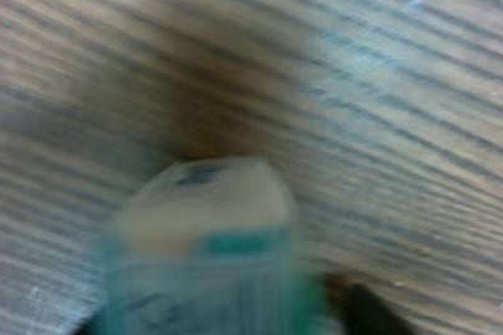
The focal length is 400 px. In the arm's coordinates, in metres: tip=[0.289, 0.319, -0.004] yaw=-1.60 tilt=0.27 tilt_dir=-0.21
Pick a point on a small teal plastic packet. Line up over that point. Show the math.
Small teal plastic packet: at (214, 301)
Spot straight below the gripper: (254, 293)
Error right in the picture ~ -0.008 m
Error up in the picture ~ 0.015 m
Picture right, in the arm's axes = (cos(yaw), sin(yaw)) = (cos(-1.60), sin(-1.60)) = (-0.029, -1.000)
Picture up, in the arm's axes = (-sin(yaw), cos(yaw)) = (1.000, -0.029)
Move = error right * picture right + error up * picture up = -0.008 * (-0.029, -1.000) + 0.015 * (1.000, -0.029) = (0.015, 0.008) m
Target = tip + move = (0.289, 0.319) + (0.015, 0.008) = (0.304, 0.327) m
Length of the move = sqrt(0.015**2 + 0.008**2) = 0.017 m
Lined up already (within 0.02 m)? 0.017 < 0.02, so yes
